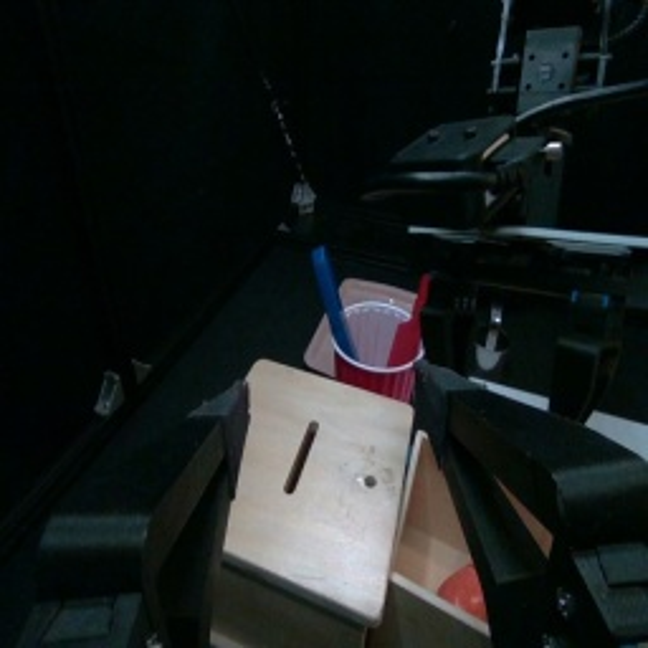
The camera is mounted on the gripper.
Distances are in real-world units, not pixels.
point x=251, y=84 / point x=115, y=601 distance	71.9 centimetres
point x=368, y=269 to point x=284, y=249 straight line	16.9 centimetres
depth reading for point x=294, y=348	58.5 centimetres
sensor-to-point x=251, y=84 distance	68.9 centimetres
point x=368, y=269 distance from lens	75.0 centimetres
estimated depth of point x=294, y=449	30.0 centimetres
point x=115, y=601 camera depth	6.9 centimetres
